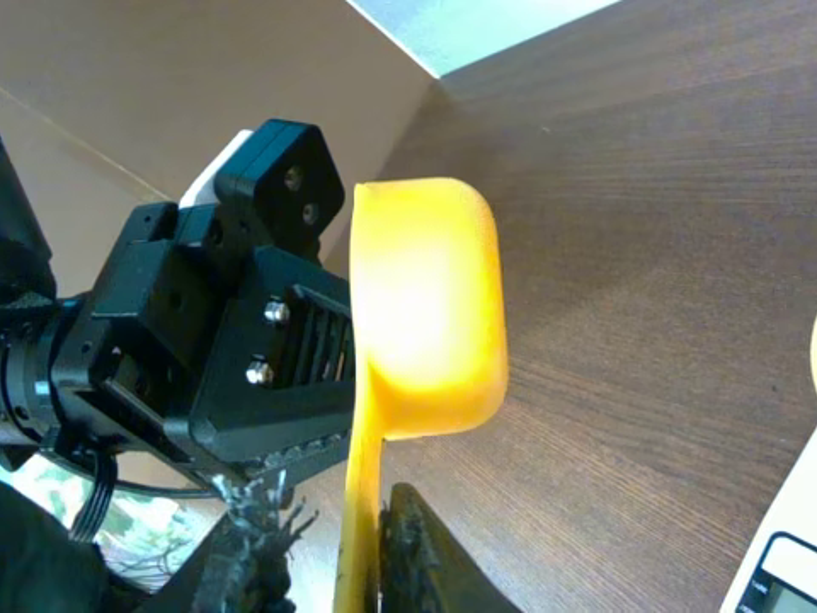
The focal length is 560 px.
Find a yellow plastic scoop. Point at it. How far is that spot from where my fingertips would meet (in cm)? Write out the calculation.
Where the fingertips would meet: pixel (334, 508), depth ≈ 9.5 cm
Yellow plastic scoop: pixel (426, 247), depth ≈ 11.4 cm
Ahead = object depth - fingertip depth = 11.4 - 9.5 = 1.9 cm
Right of the fingertips ≈ 1.9 cm
Down from the fingertips ≈ -4.7 cm
Straight-line distance = √(ahead² + right² + down²) = √(1.9² + 1.9² + (-4.7)²) = 5.4 cm
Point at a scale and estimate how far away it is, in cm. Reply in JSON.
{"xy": [811, 571], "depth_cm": 20.5}
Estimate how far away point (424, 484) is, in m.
0.43
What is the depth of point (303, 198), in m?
0.22
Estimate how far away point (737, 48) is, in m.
0.41
